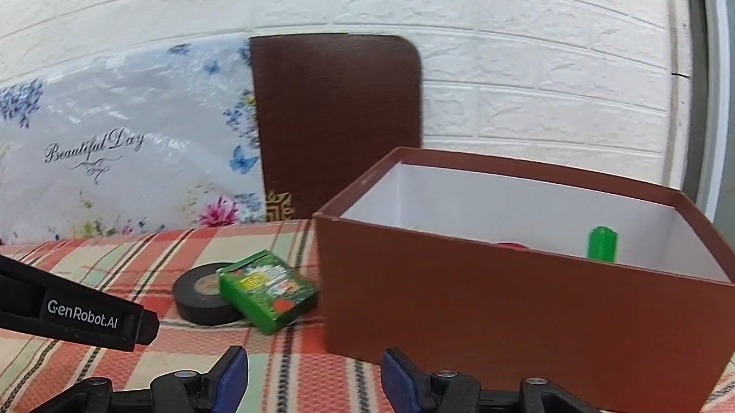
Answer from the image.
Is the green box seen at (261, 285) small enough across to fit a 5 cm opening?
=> no
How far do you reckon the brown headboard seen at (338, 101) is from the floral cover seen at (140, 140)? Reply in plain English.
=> Just about 26.1 cm.
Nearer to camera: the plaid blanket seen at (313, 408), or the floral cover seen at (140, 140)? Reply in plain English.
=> The plaid blanket is in front.
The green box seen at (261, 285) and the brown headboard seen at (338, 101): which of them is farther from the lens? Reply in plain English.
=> It would be the brown headboard.
